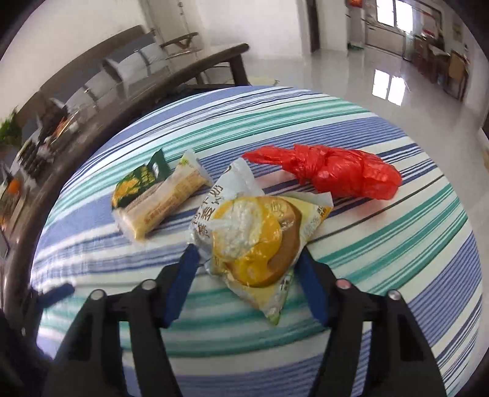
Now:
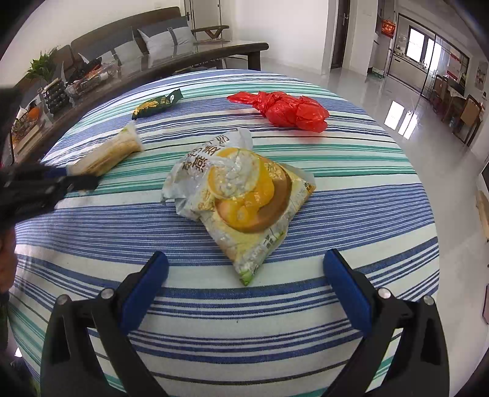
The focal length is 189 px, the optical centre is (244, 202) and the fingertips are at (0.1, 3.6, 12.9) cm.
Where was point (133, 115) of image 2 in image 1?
[114, 205]
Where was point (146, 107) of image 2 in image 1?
[125, 195]
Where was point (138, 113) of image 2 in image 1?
[118, 203]
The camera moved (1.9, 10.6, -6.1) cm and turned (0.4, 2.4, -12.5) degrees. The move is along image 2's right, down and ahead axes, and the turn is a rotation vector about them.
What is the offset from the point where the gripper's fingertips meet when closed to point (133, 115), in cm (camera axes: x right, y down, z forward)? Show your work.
Same point in image 1: (114, 205)
Lens distortion: too large to triangulate
Estimated depth ~ 22.6 cm
Right of the camera ~ -16.6 cm
Down from the camera ~ -13.1 cm
From the fingertips = (right, down, depth) - fingertips = (-16.6, -13.1, 22.6) - (0.1, 3.6, 12.9) = (-16.7, -16.7, 9.7) cm
Would the fingertips close on that exact spot? no
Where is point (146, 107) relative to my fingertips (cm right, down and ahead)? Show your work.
Same point in image 1: (125, 195)
Lens distortion: too large to triangulate
Estimated depth ~ 22.8 cm
Right of the camera ~ -14.5 cm
Down from the camera ~ -14.1 cm
From the fingertips = (right, down, depth) - fingertips = (-14.5, -14.1, 22.8) - (0.1, 3.6, 12.9) = (-14.6, -17.7, 9.9) cm
Would the fingertips close on that exact spot? no
